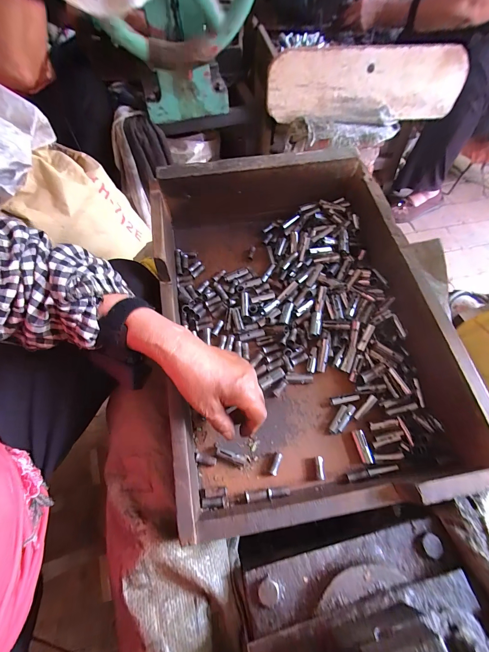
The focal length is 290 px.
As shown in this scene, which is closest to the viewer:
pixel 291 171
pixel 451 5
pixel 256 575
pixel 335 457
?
pixel 256 575

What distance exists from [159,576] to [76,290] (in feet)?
0.988

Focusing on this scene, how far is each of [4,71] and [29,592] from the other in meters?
0.896

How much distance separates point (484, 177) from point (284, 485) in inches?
56.83

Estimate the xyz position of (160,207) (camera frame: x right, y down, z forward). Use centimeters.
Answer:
(-11.9, -16.8, 40.4)

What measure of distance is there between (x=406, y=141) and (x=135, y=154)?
0.915m

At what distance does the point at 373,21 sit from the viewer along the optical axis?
910 millimetres

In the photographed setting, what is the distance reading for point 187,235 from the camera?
0.499m

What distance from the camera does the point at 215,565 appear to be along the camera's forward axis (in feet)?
0.956

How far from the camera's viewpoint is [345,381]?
382 mm

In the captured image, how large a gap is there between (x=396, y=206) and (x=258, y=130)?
1.973 ft

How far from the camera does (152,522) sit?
0.306 m

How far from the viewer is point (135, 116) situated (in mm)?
731

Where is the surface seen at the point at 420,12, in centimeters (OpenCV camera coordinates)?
(49.6, -88.5, 80.7)

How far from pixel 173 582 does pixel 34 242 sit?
378 millimetres

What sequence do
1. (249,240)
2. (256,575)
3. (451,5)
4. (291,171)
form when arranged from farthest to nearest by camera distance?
(451,5) → (249,240) → (291,171) → (256,575)

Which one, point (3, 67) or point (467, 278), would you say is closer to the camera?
point (3, 67)

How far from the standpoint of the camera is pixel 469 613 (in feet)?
0.802

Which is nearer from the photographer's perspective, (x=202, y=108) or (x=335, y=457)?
(x=335, y=457)

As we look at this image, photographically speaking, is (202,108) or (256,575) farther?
(202,108)

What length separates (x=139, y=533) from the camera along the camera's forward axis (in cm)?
29.7

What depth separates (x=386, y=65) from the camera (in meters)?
0.695

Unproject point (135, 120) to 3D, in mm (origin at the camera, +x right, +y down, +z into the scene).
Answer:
(-279, -527, 732)
